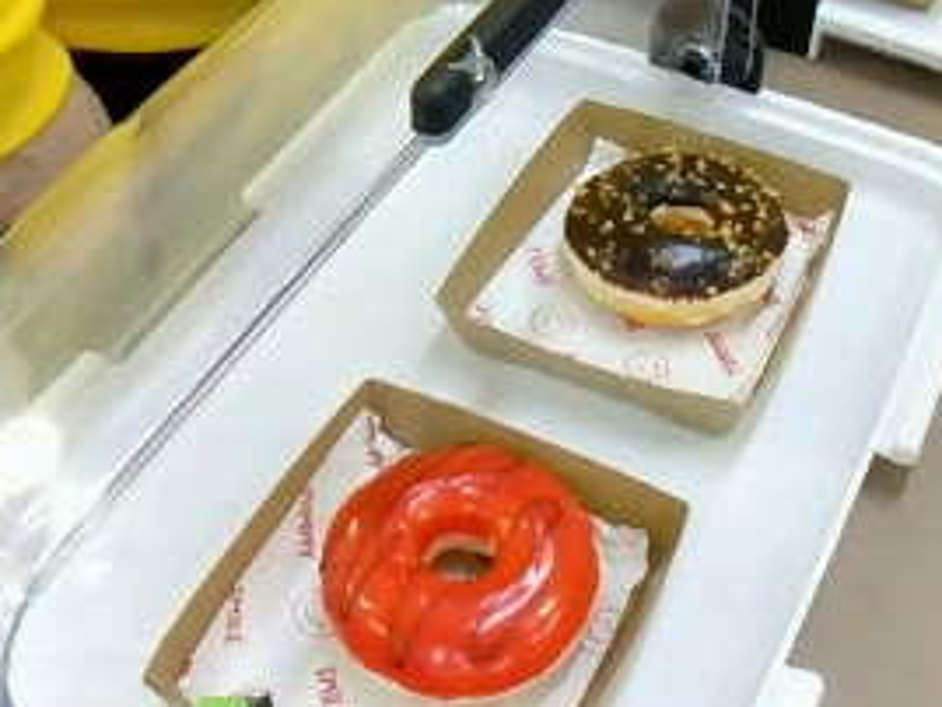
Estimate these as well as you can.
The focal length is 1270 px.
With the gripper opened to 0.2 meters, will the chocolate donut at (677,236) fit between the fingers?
Yes.

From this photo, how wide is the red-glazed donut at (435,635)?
I'd say 0.089 meters.

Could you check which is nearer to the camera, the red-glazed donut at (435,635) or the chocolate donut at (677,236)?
The red-glazed donut, it seems.

